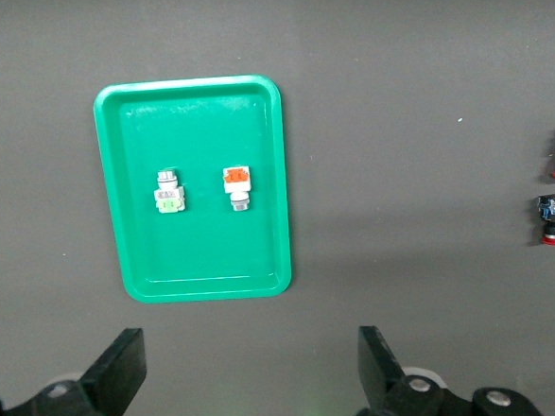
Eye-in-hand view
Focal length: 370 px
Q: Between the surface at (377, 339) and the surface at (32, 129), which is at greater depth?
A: The surface at (32, 129).
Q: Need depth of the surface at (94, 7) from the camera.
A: Approx. 50.8 cm.
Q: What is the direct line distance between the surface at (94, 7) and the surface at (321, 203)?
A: Approx. 42.8 cm.
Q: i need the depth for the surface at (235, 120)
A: Approx. 54.2 cm.
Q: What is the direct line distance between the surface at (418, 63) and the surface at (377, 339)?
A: Approx. 49.5 cm.
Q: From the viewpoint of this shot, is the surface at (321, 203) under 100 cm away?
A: Yes.
